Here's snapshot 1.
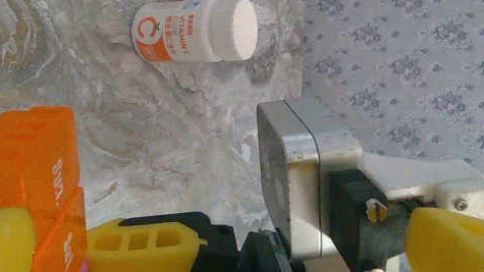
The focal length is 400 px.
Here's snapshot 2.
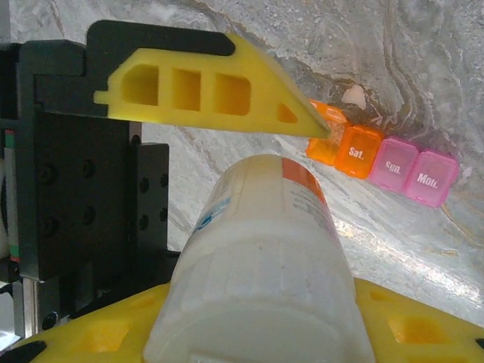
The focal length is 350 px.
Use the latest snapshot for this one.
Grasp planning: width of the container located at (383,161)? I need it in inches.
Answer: 1.1
